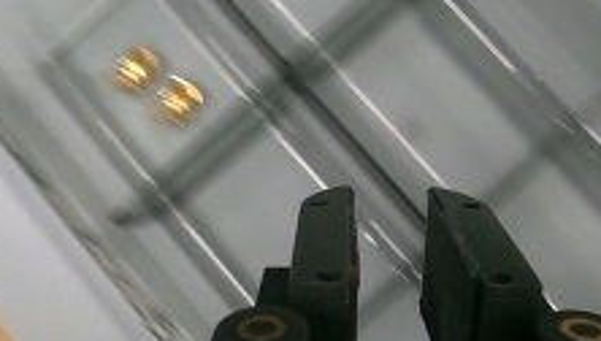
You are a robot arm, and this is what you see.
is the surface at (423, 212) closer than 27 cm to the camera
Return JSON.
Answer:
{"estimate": true}
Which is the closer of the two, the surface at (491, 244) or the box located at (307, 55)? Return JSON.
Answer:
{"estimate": "surface at (491, 244)"}
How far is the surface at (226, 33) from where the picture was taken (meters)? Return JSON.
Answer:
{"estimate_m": 0.177}
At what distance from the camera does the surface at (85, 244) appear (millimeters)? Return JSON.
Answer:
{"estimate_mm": 175}
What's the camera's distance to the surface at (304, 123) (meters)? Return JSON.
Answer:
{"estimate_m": 0.171}
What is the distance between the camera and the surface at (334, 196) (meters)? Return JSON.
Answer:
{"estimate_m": 0.103}
